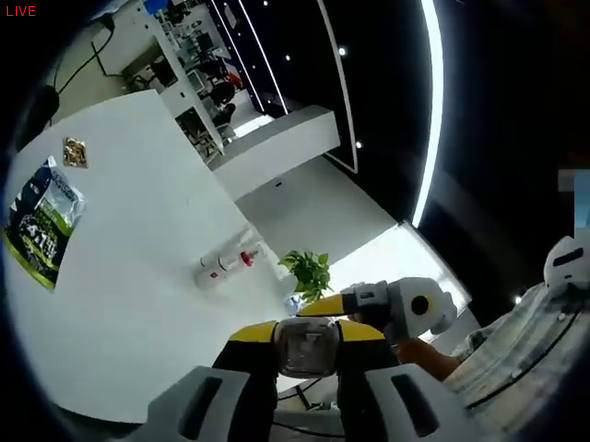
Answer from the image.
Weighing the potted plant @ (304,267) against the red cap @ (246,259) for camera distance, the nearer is the red cap.
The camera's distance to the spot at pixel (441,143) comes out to 1.35 metres.
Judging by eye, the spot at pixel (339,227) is 3.11 metres from the camera.
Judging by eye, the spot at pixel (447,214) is 2.10 metres from the camera.
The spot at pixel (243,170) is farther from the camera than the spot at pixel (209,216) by 2.08 metres.
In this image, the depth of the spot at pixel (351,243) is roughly 2.93 metres.
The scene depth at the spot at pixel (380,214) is 3.09 metres.
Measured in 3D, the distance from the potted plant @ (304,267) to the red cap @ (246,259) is 0.83 metres.
